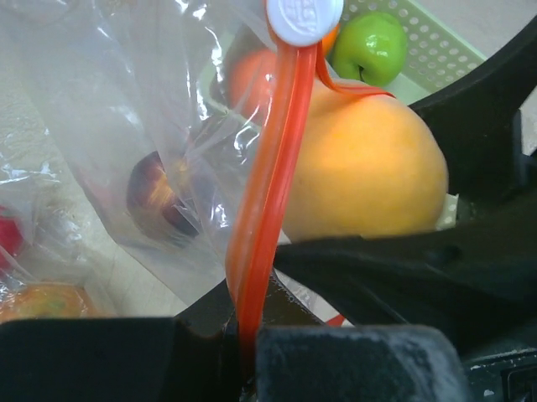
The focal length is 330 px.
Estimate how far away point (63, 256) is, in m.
0.29
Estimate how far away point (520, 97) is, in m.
0.14
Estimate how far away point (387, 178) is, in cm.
11.5
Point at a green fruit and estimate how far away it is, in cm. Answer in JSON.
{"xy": [370, 48], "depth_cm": 32.9}
